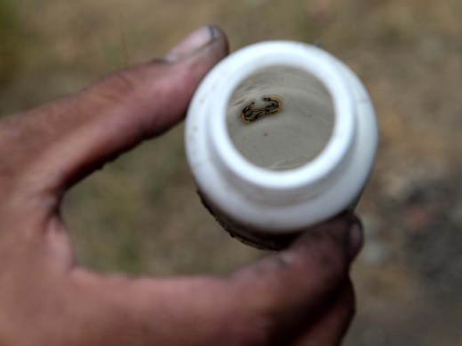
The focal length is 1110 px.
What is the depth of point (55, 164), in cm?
24.7
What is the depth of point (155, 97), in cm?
25.5
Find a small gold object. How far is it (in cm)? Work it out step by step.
Location: (260, 112)
Edges: (242, 117), (281, 101)
Span in pixels = sqrt((281 - 242)**2 + (117 - 101)**2) = 42 px
True span ~ 1.0 cm
Distance = focal length * true span / span in pixels = 1110 * 1.0 / 42 = 26.4 cm
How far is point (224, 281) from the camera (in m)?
0.23
